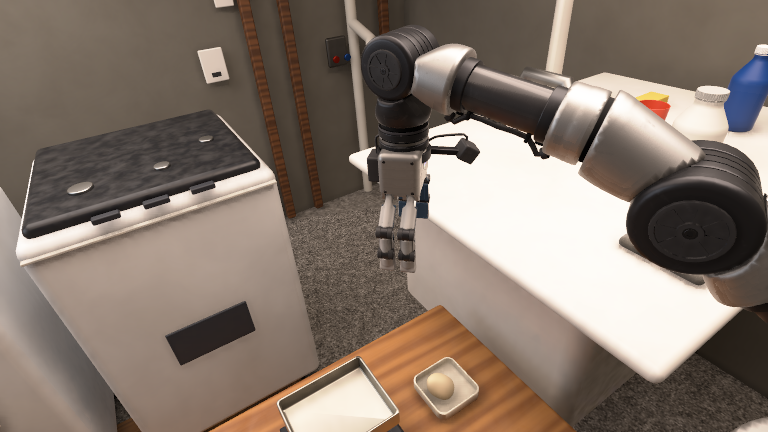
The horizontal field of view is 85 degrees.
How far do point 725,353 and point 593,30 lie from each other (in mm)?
1513

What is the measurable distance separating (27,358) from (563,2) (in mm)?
1935

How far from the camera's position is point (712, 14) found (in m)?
1.441

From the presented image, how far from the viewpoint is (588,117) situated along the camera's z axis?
1.219 feet

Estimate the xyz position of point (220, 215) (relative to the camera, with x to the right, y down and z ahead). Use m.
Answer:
(-0.521, -0.002, 1.331)

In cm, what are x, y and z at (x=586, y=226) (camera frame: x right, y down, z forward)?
(41.3, 2.1, 85.2)

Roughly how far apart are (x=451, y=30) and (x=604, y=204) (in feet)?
6.461

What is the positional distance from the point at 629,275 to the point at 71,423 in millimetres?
1715

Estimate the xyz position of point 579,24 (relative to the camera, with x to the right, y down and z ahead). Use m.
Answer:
(0.867, -0.850, 1.852)

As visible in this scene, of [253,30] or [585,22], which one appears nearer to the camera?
[585,22]

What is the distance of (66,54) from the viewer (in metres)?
2.008

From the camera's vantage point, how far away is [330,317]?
2249 mm

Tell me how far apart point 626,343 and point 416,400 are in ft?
1.508

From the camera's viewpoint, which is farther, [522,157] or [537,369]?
[522,157]

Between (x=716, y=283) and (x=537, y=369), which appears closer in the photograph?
(x=716, y=283)

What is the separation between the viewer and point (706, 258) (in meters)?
0.359

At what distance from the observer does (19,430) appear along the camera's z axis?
1.299 metres

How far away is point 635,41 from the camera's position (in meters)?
1.681

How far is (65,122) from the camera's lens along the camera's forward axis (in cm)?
212.4

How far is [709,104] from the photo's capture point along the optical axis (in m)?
0.944

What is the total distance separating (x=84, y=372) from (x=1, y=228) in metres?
0.622

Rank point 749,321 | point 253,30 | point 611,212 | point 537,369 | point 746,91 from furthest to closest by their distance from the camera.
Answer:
point 253,30, point 749,321, point 746,91, point 537,369, point 611,212

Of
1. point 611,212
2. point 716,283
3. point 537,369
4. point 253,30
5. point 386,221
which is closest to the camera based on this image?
point 716,283
